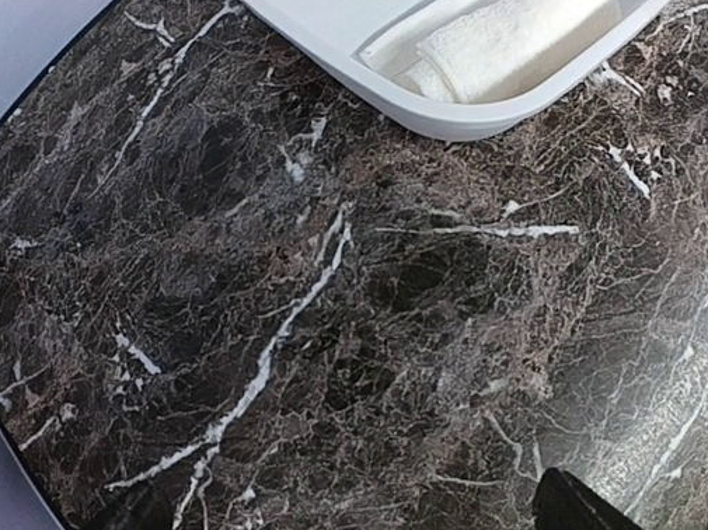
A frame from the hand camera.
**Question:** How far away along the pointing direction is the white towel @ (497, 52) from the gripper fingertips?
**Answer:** About 17.8 cm

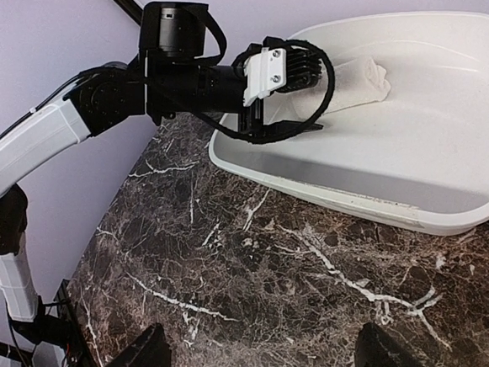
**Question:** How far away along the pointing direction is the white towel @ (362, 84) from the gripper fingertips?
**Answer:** About 32.2 cm

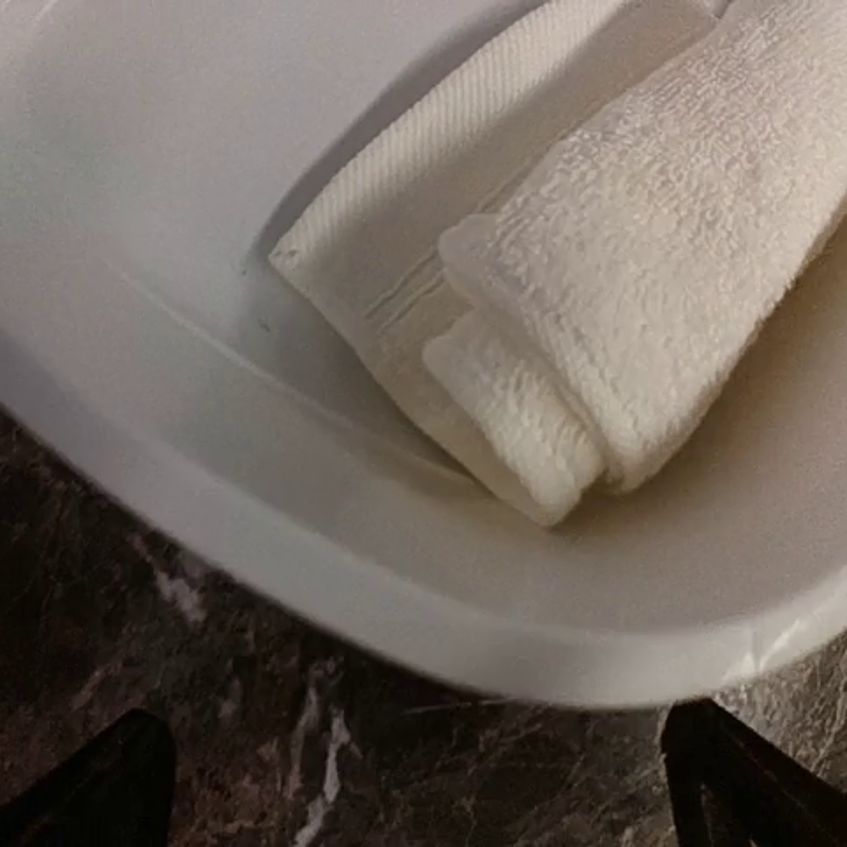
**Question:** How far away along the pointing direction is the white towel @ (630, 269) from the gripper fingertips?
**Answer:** About 2.1 cm

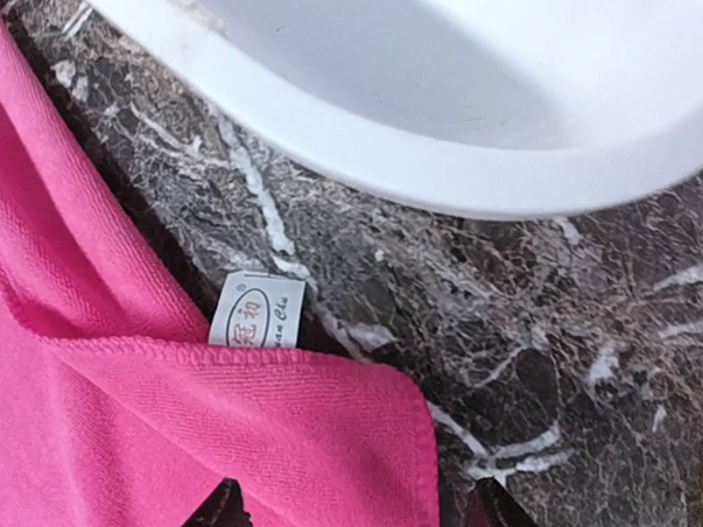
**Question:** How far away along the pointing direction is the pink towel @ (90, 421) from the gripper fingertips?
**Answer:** About 4.1 cm

